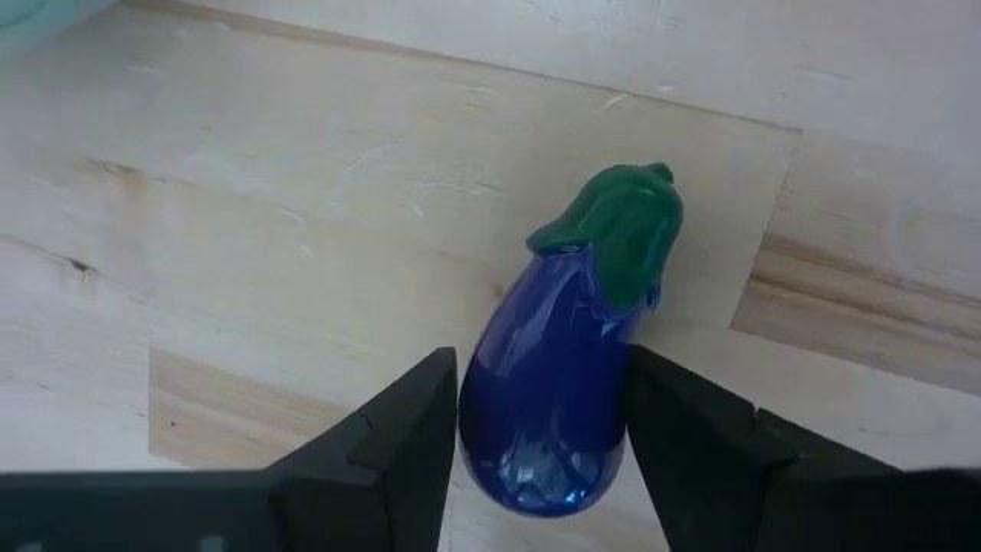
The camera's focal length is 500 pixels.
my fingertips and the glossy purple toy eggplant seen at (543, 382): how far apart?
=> Around 2.0 centimetres.
